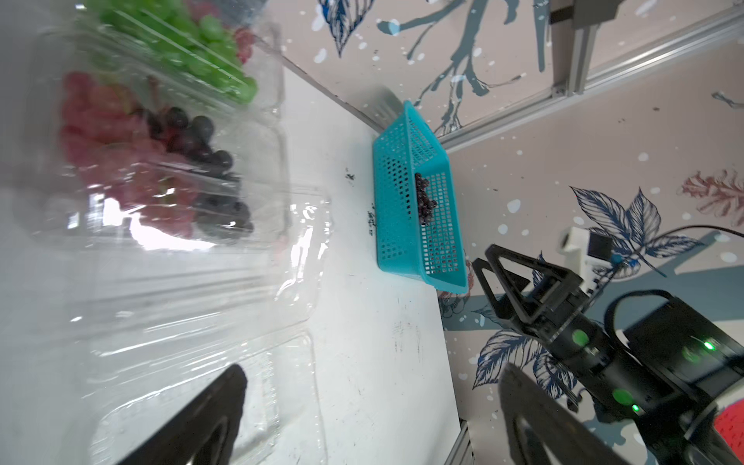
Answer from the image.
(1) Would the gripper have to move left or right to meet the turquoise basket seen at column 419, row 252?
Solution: right
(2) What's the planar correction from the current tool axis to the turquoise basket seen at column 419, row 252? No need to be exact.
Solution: 3 in to the right, then 5 in down
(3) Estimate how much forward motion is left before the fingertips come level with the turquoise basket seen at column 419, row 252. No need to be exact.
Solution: 12 in
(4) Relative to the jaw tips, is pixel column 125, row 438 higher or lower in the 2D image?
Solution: lower
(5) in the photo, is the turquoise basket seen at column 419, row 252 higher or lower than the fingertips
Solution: higher
